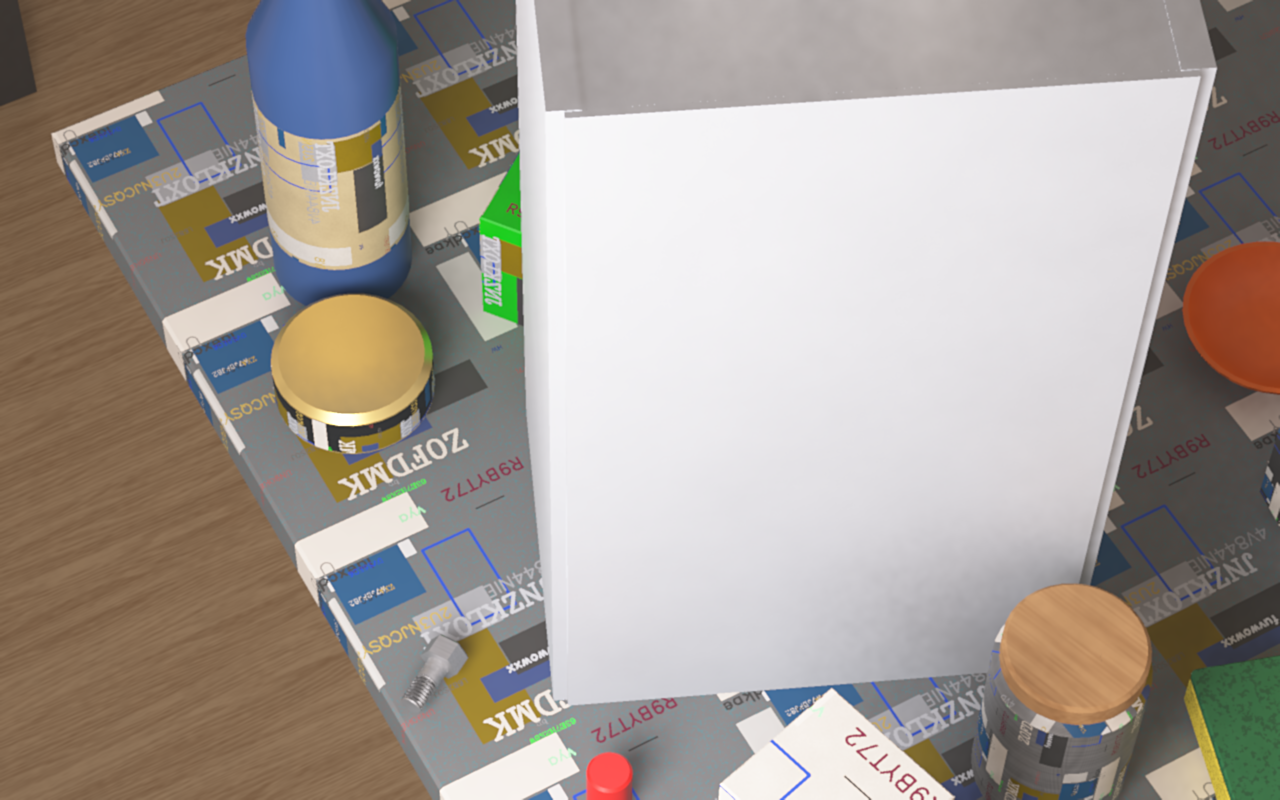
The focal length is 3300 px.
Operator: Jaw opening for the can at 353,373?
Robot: 0.3 feet.
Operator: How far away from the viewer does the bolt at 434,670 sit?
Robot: 5.4 feet.
